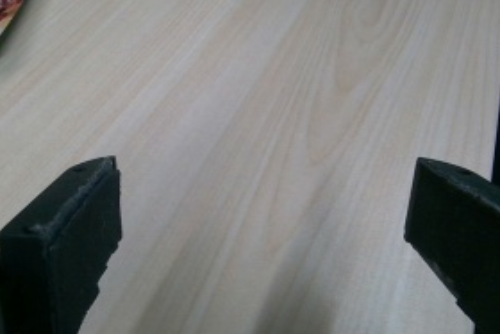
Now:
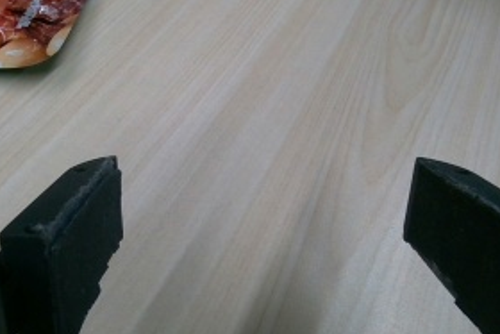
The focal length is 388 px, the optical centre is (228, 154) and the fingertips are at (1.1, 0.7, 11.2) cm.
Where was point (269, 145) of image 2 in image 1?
[213, 128]
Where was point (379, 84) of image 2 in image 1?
[330, 66]
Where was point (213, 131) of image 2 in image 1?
[156, 116]
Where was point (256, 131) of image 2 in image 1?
[200, 115]
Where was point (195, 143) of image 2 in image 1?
[137, 129]
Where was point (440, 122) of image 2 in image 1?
[390, 101]
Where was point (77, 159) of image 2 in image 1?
[15, 149]
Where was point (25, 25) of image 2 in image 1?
out of view
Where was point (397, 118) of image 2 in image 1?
[346, 99]
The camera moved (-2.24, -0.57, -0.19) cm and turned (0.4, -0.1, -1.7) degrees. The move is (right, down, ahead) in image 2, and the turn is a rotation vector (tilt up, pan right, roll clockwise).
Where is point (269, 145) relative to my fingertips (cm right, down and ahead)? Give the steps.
In image 1: (213, 128)
Lens distortion: small
Without the rotation = (213, 128) rotated by (-0.4, 0.1, 1.7) degrees = (214, 130)
Disparity in x = 214 - 269 = -55 px
Pixels from centre = 214 - 228 = -14 px
Depth = (focal length × move right - pixels from centre × move ahead) / disparity = (388 × (-2.24) - (-14) × (-0.19)) / (-55) = (-869.12 - 2.66) / (-55) = -871.78 / (-55) = 15.9 cm
Right of the camera = (x - centre x) × depth / focal length = (269 - 228) × 15.9 / 388 = 1.7 cm
Down from the camera = (y - centre y) × depth / focal length = (145 - 154) × 15.9 / 388 = -0.4 cm
Offset = (right, down, depth) - fingertips = (1.7, -0.4, 15.9) - (1.1, 0.7, 11.2) = (0.6, -1.1, 4.7) cm
Would closing now pinch that exact spot? no
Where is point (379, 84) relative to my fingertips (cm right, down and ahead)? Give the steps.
In image 1: (330, 66)
Lens distortion: small
Without the rotation = (330, 66) rotated by (-0.4, 0.1, 1.7) degrees = (333, 72)
Disparity in x = 333 - 379 = -46 px
Pixels from centre = 333 - 228 = 105 px
Depth = (focal length × move right - pixels from centre × move ahead) / disparity = (388 × (-2.24) - 105 × (-0.19)) / (-46) = (-869.12 - (-19.95)) / (-46) = -849.17 / (-46) = 18.5 cm
Right of the camera = (x - centre x) × depth / focal length = (379 - 228) × 18.5 / 388 = 7.2 cm
Down from the camera = (y - centre y) × depth / focal length = (84 - 154) × 18.5 / 388 = -3.3 cm
Offset = (right, down, depth) - fingertips = (7.2, -3.3, 18.5) - (1.1, 0.7, 11.2) = (6.1, -4.0, 7.3) cm
Would closing now pinch that exact spot? no
